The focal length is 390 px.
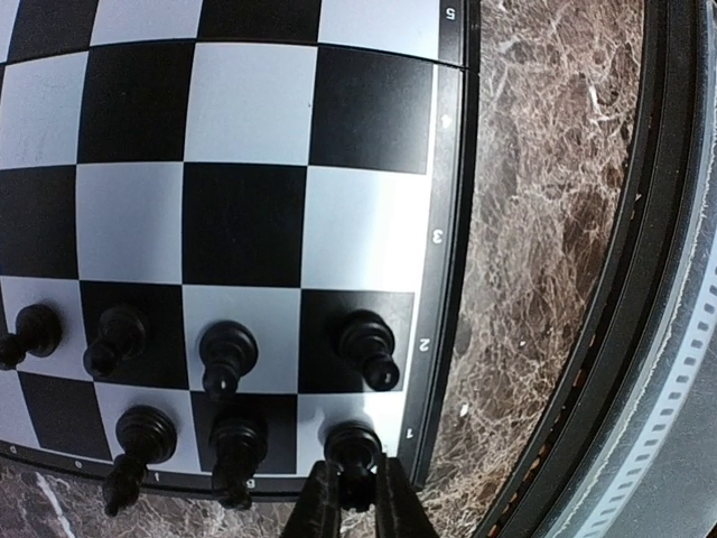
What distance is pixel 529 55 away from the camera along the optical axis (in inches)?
4.37

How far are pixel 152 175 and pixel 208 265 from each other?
2.7cm

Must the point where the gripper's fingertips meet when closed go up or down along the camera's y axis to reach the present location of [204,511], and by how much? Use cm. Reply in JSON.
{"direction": "down", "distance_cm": 4.6}

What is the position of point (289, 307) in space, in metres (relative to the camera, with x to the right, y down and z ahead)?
(-0.016, 0.010, 0.100)

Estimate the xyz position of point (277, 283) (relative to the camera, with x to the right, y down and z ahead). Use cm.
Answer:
(-1.8, 0.3, 9.8)

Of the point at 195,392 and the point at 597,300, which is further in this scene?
the point at 597,300

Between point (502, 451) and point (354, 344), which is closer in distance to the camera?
point (354, 344)

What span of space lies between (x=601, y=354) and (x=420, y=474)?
0.097 m

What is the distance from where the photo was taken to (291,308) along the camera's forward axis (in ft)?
0.329

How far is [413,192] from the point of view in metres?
0.099

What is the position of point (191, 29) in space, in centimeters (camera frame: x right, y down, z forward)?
(-4.1, -6.2, 8.0)

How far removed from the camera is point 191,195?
89mm

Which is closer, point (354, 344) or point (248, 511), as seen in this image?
point (354, 344)

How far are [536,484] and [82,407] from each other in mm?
198

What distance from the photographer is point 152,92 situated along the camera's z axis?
8.2cm

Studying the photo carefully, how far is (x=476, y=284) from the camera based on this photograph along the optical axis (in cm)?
12.6

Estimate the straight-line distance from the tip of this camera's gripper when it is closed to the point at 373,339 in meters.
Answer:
0.037

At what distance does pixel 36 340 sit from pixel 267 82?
0.093 metres

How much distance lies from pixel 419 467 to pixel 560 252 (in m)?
0.093

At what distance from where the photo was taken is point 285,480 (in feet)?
0.369

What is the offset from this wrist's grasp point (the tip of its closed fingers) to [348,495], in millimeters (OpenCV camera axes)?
(-2, -5, -18)

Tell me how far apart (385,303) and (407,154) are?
40 millimetres

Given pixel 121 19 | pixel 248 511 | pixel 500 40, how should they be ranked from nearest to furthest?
1. pixel 121 19
2. pixel 500 40
3. pixel 248 511

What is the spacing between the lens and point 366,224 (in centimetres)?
9.9

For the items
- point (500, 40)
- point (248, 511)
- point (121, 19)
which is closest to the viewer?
point (121, 19)

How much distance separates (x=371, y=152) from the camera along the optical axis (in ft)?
0.311

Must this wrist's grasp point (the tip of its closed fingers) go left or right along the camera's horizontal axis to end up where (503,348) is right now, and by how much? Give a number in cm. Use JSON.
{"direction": "right", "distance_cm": 5.5}
